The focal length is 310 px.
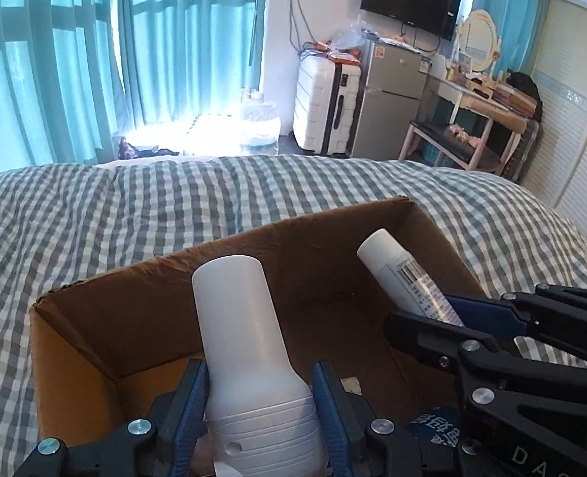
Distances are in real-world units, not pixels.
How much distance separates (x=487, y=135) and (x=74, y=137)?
184.3 cm

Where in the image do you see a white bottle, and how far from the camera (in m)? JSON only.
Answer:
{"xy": [250, 347], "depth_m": 0.107}

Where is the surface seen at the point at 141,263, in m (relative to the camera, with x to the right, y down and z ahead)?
(-0.067, 0.009, 0.126)

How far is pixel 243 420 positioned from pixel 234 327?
0.115ft

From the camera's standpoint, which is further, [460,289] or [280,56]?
[280,56]

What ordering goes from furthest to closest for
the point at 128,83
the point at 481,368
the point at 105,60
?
the point at 128,83 > the point at 105,60 > the point at 481,368

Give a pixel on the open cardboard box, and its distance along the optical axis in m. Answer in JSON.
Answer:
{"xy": [109, 327], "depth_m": 0.134}

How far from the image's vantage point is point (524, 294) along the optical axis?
0.421ft

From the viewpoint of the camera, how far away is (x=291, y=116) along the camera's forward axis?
2087 millimetres

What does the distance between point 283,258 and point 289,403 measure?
90mm

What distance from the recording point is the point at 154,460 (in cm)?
5.8

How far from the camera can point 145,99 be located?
72.03 inches

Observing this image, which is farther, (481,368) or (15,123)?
(15,123)

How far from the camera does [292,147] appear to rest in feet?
6.437

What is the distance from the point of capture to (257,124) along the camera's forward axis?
4.786ft

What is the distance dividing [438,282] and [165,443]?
0.558 ft

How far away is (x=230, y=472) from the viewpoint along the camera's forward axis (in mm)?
79

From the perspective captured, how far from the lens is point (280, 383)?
0.324ft

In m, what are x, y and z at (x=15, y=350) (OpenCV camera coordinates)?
(-0.226, 0.081, 0.166)
